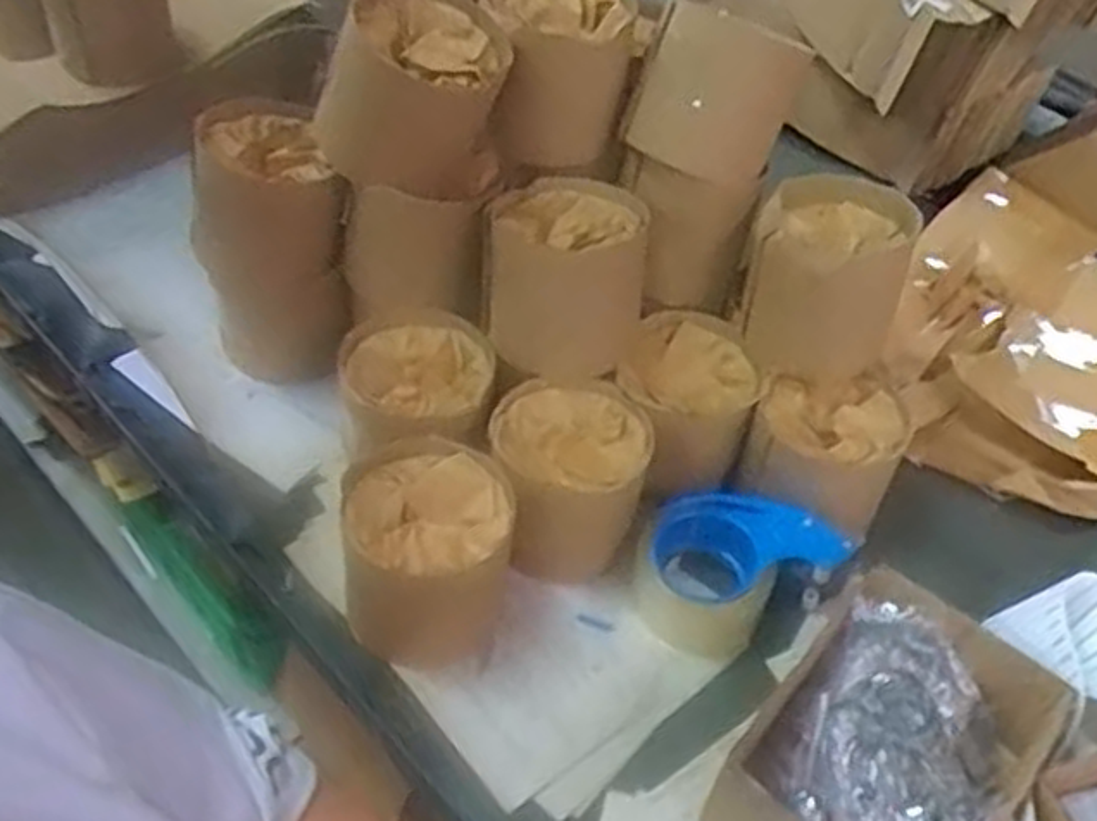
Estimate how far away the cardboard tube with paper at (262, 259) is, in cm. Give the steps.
Opposite edges: (262, 97), (271, 384)
Real size ≈ 25.5 cm
Size in pixels = √((271 - 262)² + (384 - 97)²) = 287 px
Focal length ≈ 1040 px
Depth = focal length × real size / size in pixels = 1040 × 25.5 / 287 = 92.4 cm
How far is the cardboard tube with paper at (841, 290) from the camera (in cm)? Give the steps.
Opposite edges: (855, 177), (793, 376)
Real size ≈ 17.1 cm
Size in pixels = √((855 - 793)² + (376 - 177)²) = 208 px
Depth = focal length × real size / size in pixels = 1040 × 17.1 / 208 = 85.5 cm
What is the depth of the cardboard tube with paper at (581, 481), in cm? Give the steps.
Opposite edges: (570, 382), (570, 583)
Real size ≈ 15.7 cm
Size in pixels = 583 - 382 = 201 px
Depth = focal length × real size / size in pixels = 1040 × 15.7 / 201 = 81.2 cm
